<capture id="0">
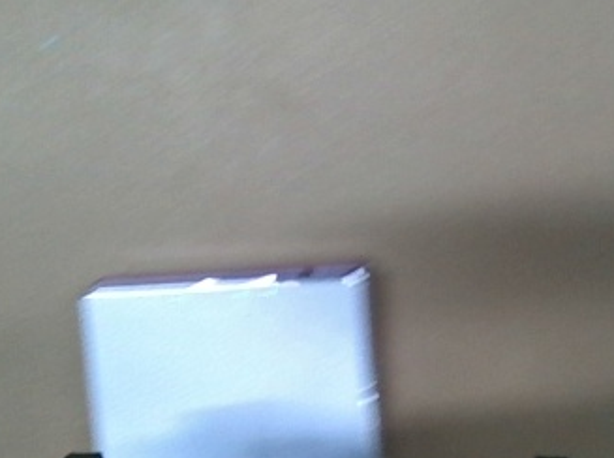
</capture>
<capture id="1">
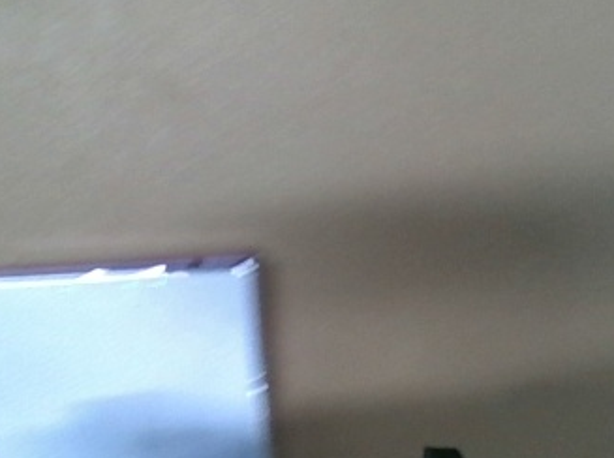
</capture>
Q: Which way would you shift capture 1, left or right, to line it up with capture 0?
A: Right
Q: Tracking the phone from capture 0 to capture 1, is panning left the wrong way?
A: No
